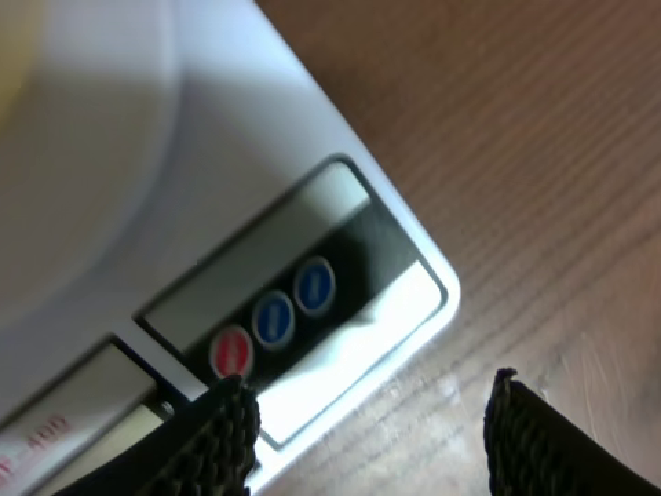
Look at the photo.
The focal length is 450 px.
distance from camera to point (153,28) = 9.9 centimetres.
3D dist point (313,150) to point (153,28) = 4.4 centimetres.
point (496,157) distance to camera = 14.6 centimetres.
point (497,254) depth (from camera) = 14.9 centimetres.
